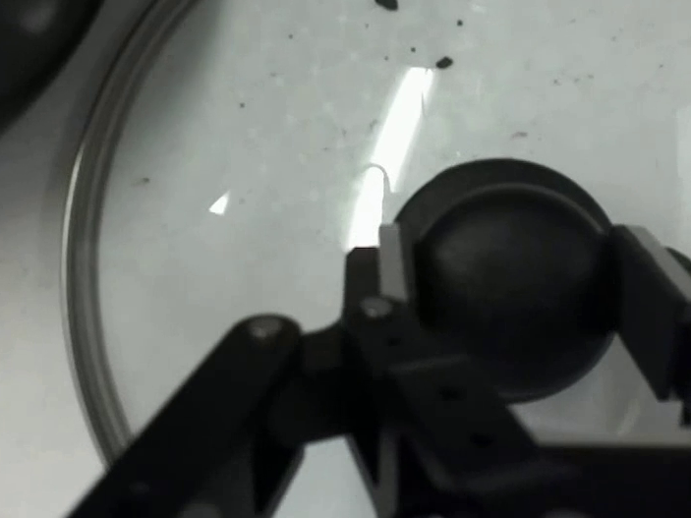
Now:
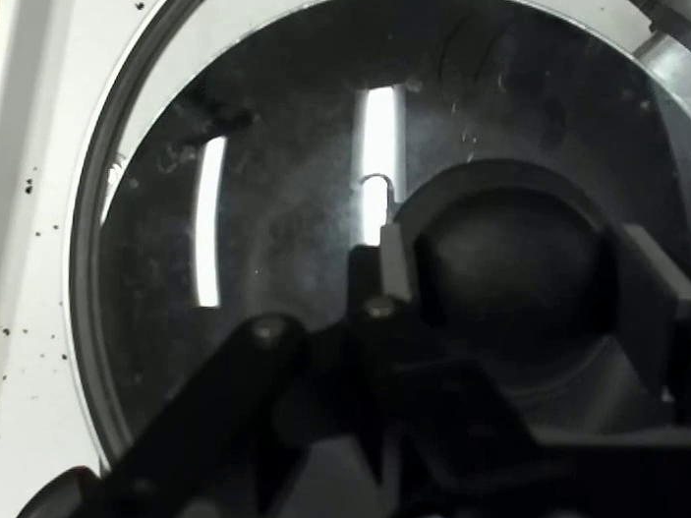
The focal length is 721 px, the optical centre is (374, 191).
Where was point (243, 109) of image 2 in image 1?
out of view
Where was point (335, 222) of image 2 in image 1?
out of view
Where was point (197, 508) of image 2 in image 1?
on the gripper
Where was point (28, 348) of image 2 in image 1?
out of view
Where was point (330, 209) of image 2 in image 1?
out of view
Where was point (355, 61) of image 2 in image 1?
out of view
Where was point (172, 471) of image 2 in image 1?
on the gripper
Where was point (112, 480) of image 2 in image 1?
on the gripper
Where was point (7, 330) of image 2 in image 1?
out of view
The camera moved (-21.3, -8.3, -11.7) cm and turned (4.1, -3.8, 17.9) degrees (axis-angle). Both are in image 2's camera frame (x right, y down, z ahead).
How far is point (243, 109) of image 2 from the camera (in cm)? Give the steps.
Match in image 1: out of view, so can't triangulate
Depth by eye ≈ 21.8 cm
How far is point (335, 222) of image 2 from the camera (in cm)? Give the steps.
Match in image 1: out of view, so can't triangulate
Depth by eye ≈ 21.3 cm
